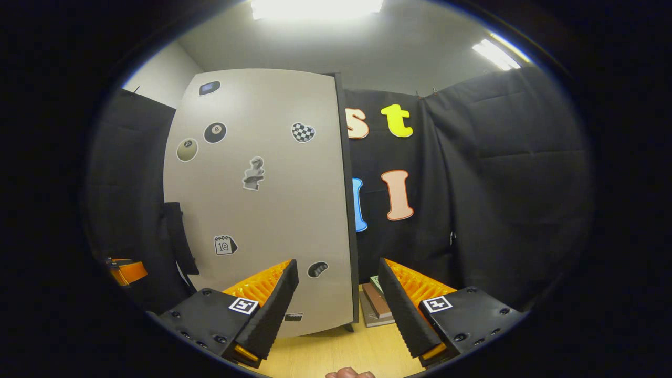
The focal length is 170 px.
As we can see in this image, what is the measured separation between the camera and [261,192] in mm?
288

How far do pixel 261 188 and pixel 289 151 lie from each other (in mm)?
96

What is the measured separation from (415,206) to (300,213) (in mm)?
787

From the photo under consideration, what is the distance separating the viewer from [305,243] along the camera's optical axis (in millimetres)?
322

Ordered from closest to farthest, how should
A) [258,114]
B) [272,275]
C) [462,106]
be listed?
[272,275] < [258,114] < [462,106]

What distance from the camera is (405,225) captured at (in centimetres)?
89.1

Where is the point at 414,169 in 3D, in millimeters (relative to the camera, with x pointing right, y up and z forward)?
(462, 162, 921)

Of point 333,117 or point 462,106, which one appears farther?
point 462,106

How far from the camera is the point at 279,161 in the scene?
303mm

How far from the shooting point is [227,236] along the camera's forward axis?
25.8cm

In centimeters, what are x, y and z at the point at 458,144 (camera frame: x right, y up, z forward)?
(72.6, 33.3, 77.1)

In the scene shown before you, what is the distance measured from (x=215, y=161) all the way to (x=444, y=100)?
1.252 meters

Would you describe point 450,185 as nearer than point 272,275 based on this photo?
No

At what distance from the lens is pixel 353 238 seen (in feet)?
1.179

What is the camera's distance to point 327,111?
1.111ft

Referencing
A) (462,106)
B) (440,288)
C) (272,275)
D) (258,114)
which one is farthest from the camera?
(462,106)

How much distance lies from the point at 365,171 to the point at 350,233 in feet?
1.948

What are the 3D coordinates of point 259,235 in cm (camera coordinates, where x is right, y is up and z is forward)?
(-14.7, -9.2, 28.5)

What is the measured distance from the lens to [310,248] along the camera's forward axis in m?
0.325

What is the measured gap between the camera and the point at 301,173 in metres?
0.320

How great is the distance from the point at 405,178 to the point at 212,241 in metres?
0.934

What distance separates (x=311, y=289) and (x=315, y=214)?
20.1 cm

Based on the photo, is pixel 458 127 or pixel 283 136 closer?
pixel 283 136
